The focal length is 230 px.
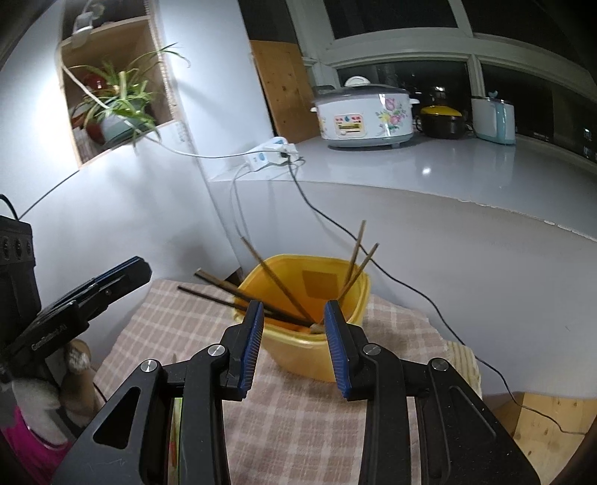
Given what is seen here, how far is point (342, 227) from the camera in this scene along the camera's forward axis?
0.373 metres

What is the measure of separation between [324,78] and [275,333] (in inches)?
43.88

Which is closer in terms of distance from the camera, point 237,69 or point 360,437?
point 360,437

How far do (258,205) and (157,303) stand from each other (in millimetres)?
348

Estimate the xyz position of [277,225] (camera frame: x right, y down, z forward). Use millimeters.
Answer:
(-38, -50, 518)

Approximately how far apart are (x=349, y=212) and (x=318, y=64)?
92.6cm

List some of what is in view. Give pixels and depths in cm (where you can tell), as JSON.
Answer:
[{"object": "checked cloth", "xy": [298, 428], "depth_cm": 22.2}, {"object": "pale blue appliance", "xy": [494, 121]}, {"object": "flowered rice cooker", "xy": [366, 115], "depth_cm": 43.3}, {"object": "power strip", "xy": [269, 153], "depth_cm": 52.2}, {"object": "potted plant", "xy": [115, 108]}, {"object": "yellow plastic tub", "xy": [320, 358], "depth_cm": 21.5}]

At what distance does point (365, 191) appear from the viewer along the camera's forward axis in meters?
0.323

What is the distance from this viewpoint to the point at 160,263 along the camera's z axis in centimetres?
55.2

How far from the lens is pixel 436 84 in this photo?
24.83 inches

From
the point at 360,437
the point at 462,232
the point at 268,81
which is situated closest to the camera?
the point at 360,437

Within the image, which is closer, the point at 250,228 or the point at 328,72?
the point at 250,228

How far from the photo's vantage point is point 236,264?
76.4 centimetres

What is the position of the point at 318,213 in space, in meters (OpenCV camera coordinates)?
(0.044, -0.062, 0.418)

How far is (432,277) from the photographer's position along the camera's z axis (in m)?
0.319

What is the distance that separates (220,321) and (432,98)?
1.092 metres

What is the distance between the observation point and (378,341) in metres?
0.305

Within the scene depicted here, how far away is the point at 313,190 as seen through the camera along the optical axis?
0.389 metres
